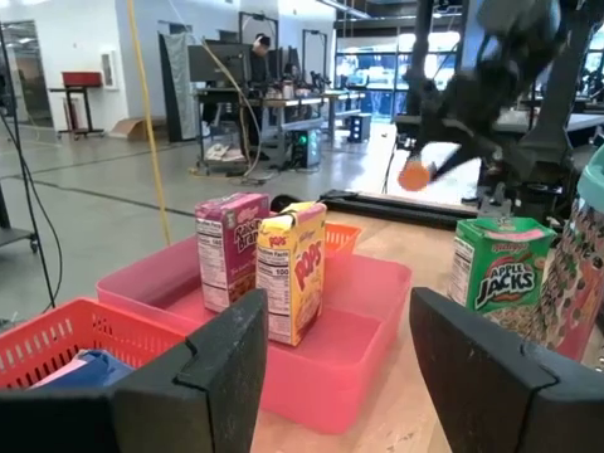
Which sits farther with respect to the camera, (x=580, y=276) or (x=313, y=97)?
(x=313, y=97)

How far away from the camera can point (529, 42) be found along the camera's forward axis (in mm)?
393

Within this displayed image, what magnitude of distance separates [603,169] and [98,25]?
631.1 centimetres

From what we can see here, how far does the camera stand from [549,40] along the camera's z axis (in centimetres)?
40.0

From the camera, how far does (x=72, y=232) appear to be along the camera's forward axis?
2789mm

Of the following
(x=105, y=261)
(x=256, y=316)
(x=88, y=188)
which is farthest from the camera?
(x=88, y=188)

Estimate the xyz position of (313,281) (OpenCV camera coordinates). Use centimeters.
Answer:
(1.2, 5.4, 40.2)

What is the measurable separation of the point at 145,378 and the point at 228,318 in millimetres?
25

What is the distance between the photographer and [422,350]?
0.315 ft

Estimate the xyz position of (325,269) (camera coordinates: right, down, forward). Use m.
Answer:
(0.025, 0.048, 0.449)

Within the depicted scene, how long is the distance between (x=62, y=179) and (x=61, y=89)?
2255 mm

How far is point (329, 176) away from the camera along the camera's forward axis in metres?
4.343

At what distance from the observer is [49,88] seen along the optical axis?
18.538ft

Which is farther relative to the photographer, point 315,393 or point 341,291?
point 341,291

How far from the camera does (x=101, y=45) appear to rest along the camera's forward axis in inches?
211.31

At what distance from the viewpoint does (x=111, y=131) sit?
228.40 inches

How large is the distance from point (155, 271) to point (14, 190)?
3.695m
